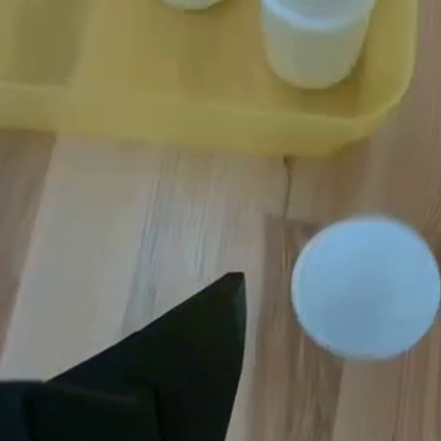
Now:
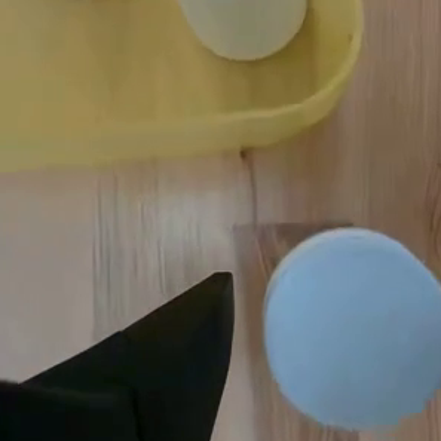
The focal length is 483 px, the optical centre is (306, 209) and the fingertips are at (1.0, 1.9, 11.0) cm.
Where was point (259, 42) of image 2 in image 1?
[317, 75]
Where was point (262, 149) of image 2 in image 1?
[302, 159]
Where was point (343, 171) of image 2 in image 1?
[364, 191]
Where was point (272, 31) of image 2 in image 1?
[328, 69]
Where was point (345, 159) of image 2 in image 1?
[367, 182]
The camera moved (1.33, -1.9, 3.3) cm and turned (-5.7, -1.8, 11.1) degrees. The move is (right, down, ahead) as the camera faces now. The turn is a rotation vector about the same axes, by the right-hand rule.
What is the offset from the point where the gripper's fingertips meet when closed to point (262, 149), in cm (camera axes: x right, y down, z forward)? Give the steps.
Match in image 1: (302, 159)
Lens distortion: small
With the camera's turn undone = (302, 159) rotated by (5.7, 1.8, -11.1) degrees = (303, 110)
Disparity in x = 303 - 262 = 41 px
Pixels from centre = 303 - 306 = -3 px
Depth = (focal length * move right - pixels from centre * move ahead) / disparity = (483 * 1.33 - (-3) * 3.3) / 41 = (642.39 - (-9.9)) / 41 = 652.29 / 41 = 15.9 cm
Right of the camera = (x - centre x) * depth / focal length = (262 - 306) * 15.9 / 483 = -1.4 cm
Down from the camera = (y - centre y) * depth / focal length = (149 - 209) * 15.9 / 483 = -2.0 cm
From the fingertips = (right, down, depth) - fingertips = (-1.4, -2.0, 15.9) - (1.0, 1.9, 11.0) = (-2.4, -3.9, 4.9) cm
Would closing now pinch that exact spot? no
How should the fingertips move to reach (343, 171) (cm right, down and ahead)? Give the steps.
Match in image 1: (364, 191)
Lens distortion: small
With the camera's turn undone = (364, 191) rotated by (5.7, 1.8, -11.1) degrees = (371, 130)
Disparity in y = 130 - 171 = -41 px
Pixels from centre = 130 - 209 = -79 px
Depth = (focal length * move down - pixels from centre * move ahead) / disparity = (483 * (-1.9) - (-79) * 3.3) / (-41) = (-917.7 - (-260.7)) / (-41) = -657 / (-41) = 16.0 cm
Right of the camera = (x - centre x) * depth / focal length = (343 - 306) * 16.0 / 483 = 1.2 cm
Down from the camera = (y - centre y) * depth / focal length = (171 - 209) * 16.0 / 483 = -1.3 cm
From the fingertips = (right, down, depth) - fingertips = (1.2, -1.3, 16.0) - (1.0, 1.9, 11.0) = (0.2, -3.2, 5.0) cm
Would closing now pinch that exact spot? no
